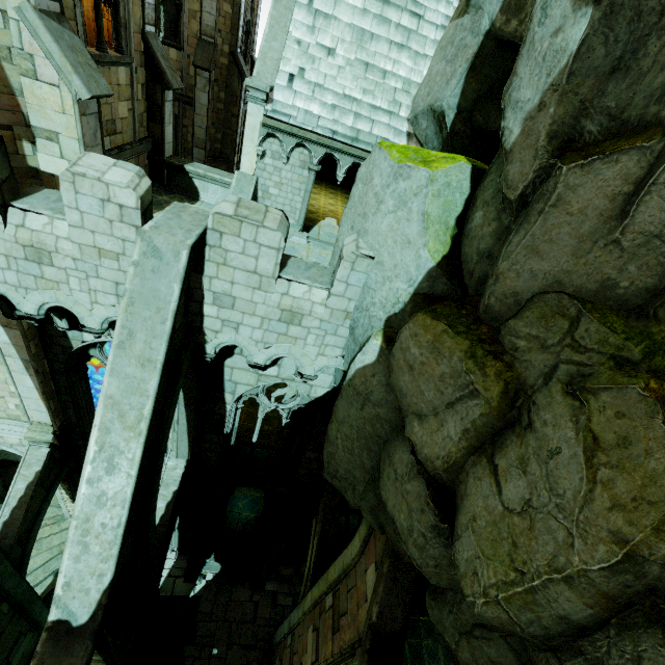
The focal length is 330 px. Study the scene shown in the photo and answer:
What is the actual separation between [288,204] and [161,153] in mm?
4247

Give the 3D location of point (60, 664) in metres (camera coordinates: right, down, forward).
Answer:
(-4.56, 5.57, 5.58)

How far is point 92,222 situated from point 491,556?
7.61 m

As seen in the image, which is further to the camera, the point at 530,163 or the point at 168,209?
the point at 168,209

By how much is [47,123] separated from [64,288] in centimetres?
331

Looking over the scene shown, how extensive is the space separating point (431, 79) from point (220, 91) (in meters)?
15.7

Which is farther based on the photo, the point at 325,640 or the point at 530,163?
the point at 325,640

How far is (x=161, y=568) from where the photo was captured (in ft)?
37.5

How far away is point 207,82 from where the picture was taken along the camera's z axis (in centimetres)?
1697

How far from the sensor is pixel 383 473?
19.6 ft

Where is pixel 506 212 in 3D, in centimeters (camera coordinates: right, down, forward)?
(248, -171, 474)

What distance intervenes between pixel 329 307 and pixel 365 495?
4100mm

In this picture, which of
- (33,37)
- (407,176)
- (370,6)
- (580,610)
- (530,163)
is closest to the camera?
(580,610)

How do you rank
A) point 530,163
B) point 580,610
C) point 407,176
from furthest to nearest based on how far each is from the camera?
1. point 407,176
2. point 530,163
3. point 580,610

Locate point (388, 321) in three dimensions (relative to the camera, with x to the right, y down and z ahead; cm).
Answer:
(104, -20, 620)

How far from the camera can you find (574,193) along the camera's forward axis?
12.5ft

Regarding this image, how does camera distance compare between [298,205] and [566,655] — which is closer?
[566,655]

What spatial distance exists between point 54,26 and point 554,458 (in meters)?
10.2

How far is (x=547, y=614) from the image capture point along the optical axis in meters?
3.08

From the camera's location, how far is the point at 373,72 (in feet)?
35.9

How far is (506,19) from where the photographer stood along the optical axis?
5.59 m

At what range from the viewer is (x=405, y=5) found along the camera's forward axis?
11.2 metres

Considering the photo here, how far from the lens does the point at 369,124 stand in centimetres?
1079
